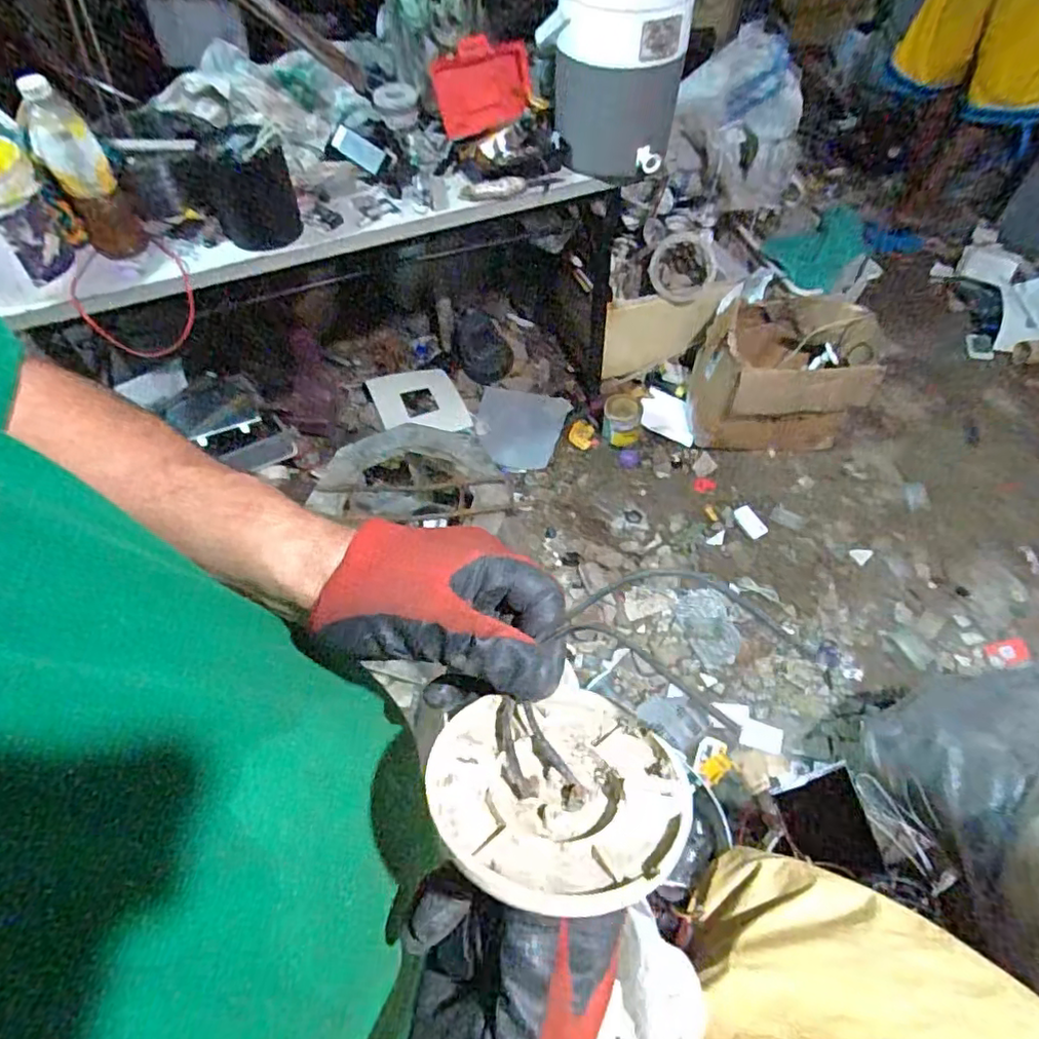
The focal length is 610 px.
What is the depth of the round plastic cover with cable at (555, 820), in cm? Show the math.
Edges: (425, 799), (693, 799)
True size ≈ 11.2 cm
Size in the image = 693 − 425 = 268 px
Depth = focal length × true size / size in the image = 610 × 11.2 / 268 = 25.5 cm
